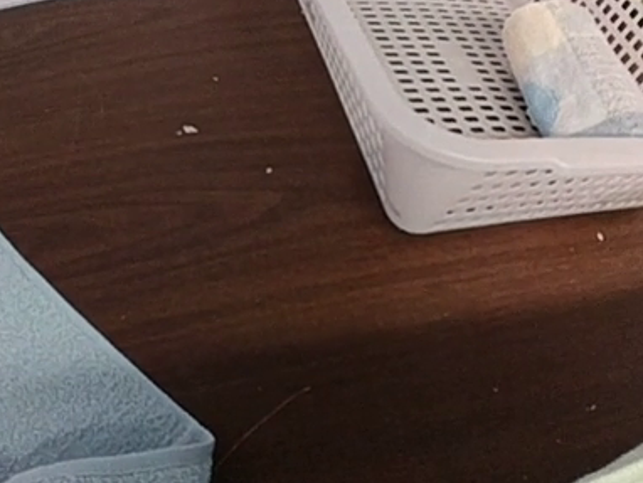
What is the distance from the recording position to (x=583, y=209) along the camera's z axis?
0.31 m

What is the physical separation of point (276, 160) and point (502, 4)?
0.27 m

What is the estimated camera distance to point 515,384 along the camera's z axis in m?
0.25

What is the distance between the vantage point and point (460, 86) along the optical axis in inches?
14.32

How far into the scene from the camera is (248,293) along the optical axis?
0.867 feet

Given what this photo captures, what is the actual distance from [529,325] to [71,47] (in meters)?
0.34

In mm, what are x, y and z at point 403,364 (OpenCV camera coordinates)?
(38, 56, 254)

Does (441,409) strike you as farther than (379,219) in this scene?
No

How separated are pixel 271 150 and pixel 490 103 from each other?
151 millimetres

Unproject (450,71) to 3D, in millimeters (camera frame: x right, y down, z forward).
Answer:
(87, -118, 373)

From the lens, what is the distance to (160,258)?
0.27 m

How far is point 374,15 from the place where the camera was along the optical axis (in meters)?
0.40

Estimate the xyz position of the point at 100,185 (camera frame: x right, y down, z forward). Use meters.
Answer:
(-0.119, -0.032, 0.290)

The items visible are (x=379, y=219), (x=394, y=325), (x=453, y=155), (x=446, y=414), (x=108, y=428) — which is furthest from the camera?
(x=379, y=219)

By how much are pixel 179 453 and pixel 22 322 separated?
10.7cm

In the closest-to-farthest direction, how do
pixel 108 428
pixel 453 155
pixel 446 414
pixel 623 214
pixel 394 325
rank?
pixel 453 155
pixel 108 428
pixel 446 414
pixel 394 325
pixel 623 214

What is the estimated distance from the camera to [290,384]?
241mm

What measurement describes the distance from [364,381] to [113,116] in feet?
0.70

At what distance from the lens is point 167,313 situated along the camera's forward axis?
0.25m

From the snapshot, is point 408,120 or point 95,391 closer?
point 408,120

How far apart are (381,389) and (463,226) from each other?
9.8 centimetres

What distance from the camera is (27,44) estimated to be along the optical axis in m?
0.35

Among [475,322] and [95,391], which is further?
[475,322]
